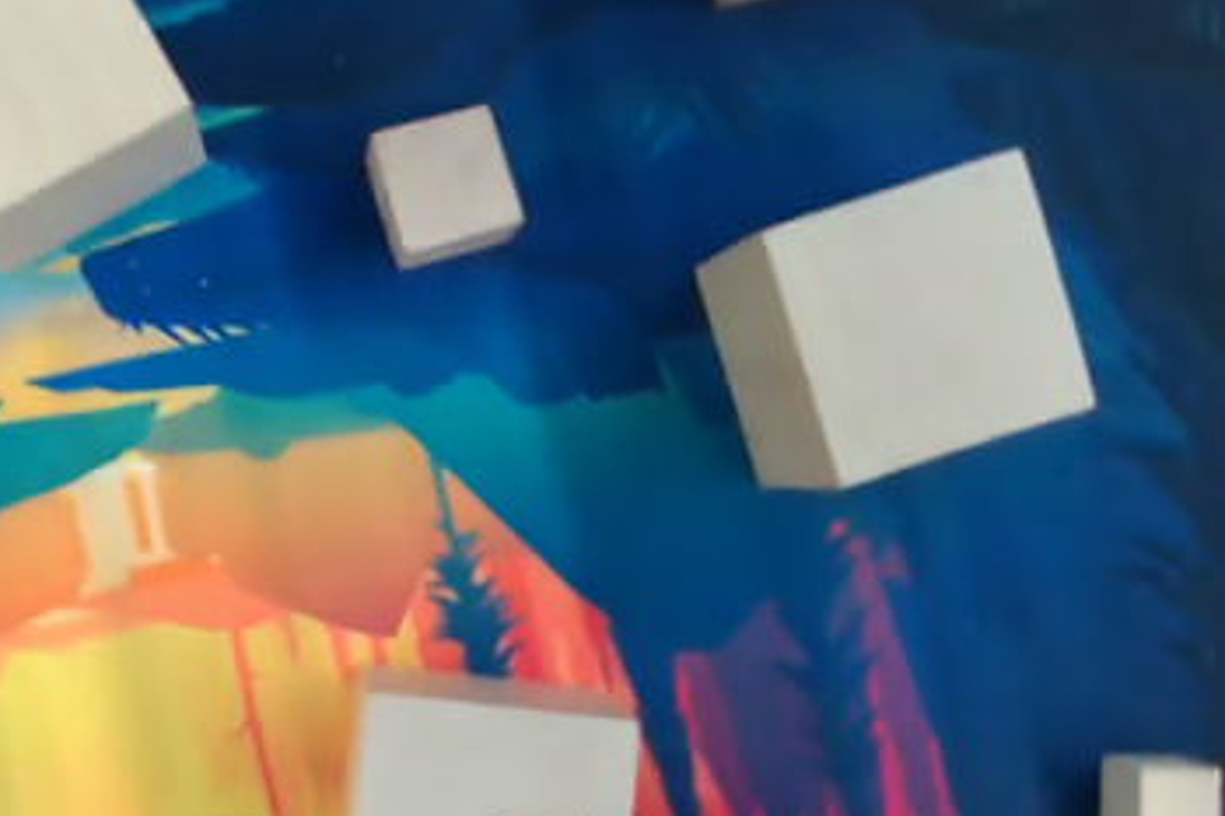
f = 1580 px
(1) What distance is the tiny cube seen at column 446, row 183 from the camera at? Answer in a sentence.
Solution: The distance between the lens and the tiny cube seen at column 446, row 183 is 0.369 meters.
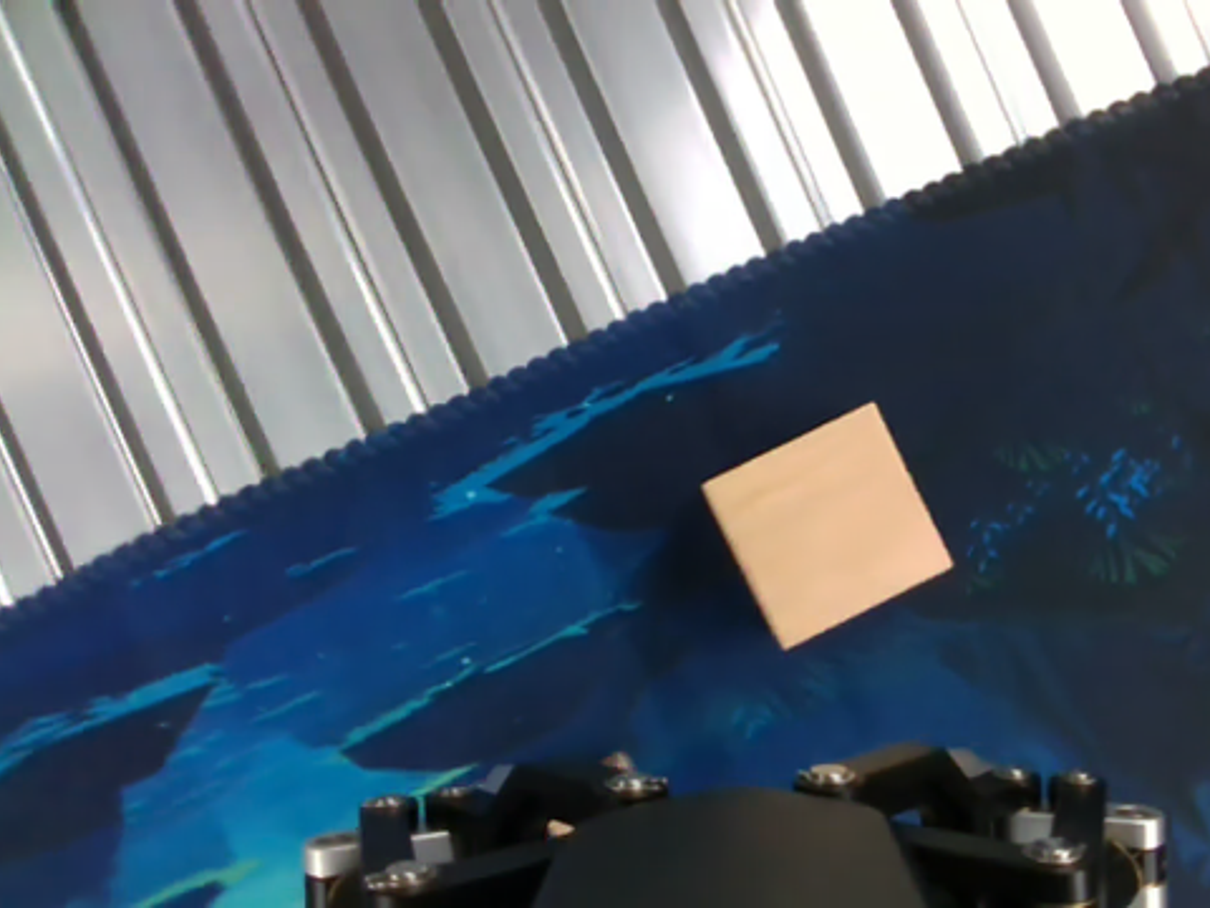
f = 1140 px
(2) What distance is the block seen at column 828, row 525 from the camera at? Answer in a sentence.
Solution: The distance between the lens and the block seen at column 828, row 525 is 0.361 meters.
